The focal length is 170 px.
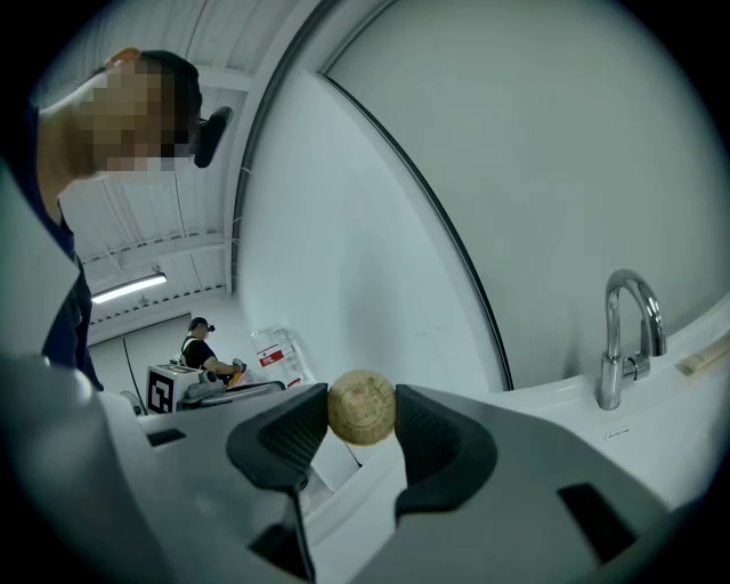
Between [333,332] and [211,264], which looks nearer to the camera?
[333,332]

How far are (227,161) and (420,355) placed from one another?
2045mm

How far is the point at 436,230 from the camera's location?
15.85 inches

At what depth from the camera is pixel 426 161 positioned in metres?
0.44

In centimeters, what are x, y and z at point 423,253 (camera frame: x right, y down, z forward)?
(13.4, -9.1, 37.3)

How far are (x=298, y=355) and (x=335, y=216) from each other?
948 millimetres

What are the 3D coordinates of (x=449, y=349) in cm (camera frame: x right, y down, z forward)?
(20.2, 13.2, 37.3)

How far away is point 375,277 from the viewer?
490 millimetres

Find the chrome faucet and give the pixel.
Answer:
[625, 337]

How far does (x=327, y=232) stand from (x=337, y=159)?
0.849ft

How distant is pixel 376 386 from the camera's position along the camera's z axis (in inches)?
4.04

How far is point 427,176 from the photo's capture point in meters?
0.45

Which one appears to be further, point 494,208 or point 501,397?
point 494,208

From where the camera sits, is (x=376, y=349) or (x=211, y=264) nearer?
(x=376, y=349)

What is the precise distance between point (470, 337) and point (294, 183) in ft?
3.00

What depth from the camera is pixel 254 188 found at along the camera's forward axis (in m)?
1.16

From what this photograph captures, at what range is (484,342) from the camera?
0.37 m

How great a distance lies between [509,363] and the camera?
39.0cm
